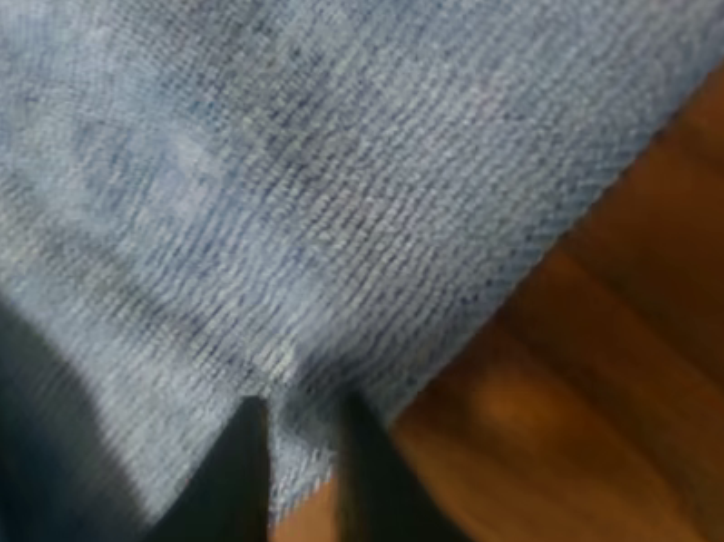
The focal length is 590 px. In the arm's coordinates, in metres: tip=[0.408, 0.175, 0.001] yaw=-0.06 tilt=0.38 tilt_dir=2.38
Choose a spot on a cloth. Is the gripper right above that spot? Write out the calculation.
Cloth: pixel (242, 122)
Where the gripper would land: (309, 413)
Error right in the picture ~ -0.012 m
Error up in the picture ~ 0.049 m
Picture right, in the arm's axes = (cos(yaw), sin(yaw)) = (cos(-0.06), sin(-0.06)) = (0.998, -0.060)
Picture up, in the arm's axes = (-sin(yaw), cos(yaw)) = (0.060, 0.998)
Move = error right * picture right + error up * picture up = -0.012 * (0.998, -0.060) + 0.049 * (0.060, 0.998) = (-0.009, 0.050) m
Goal = tip + move = (0.408, 0.175) + (-0.009, 0.050) = (0.399, 0.225) m
Length of the move = sqrt((-0.009)**2 + 0.050**2) = 0.051 m
Lined up (within 0.02 m)? 0.051 >= 0.02, so no
